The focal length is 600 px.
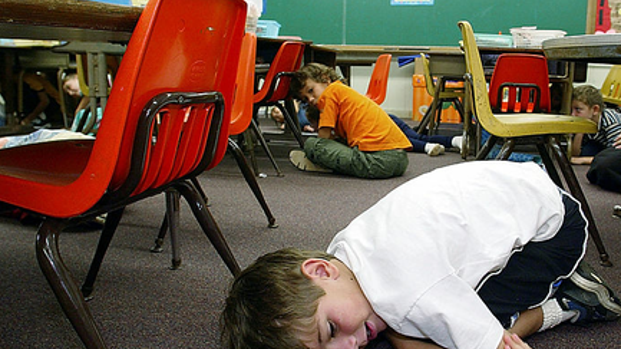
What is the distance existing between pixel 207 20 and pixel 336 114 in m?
2.28

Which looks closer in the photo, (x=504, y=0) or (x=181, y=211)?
(x=181, y=211)

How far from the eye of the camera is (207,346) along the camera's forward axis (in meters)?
1.23

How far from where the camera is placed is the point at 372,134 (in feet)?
10.4

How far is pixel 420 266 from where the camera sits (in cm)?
94

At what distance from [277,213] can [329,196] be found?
40 cm

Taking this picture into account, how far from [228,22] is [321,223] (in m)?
1.18

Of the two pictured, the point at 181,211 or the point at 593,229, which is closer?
the point at 593,229

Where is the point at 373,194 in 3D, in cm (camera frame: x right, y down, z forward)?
(29, 9, 273)

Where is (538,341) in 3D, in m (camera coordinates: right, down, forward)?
(0.47, 0.34, 1.19)

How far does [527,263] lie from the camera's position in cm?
117

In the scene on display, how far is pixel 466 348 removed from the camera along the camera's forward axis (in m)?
0.95

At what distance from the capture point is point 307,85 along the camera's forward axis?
131 inches

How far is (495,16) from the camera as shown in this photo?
5.32 m

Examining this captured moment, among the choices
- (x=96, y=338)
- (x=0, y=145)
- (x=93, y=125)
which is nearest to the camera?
(x=96, y=338)

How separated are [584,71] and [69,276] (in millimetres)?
3859

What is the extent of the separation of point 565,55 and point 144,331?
4.03ft

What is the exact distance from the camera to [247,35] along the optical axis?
2.21m

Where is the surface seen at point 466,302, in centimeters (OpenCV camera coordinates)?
(25, 20, 94)

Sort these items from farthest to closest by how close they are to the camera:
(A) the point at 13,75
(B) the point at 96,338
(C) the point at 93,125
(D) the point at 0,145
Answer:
(A) the point at 13,75 → (C) the point at 93,125 → (D) the point at 0,145 → (B) the point at 96,338

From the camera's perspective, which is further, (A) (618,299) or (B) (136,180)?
(A) (618,299)

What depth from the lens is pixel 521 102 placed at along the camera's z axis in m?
3.12

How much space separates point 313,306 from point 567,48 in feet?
3.29
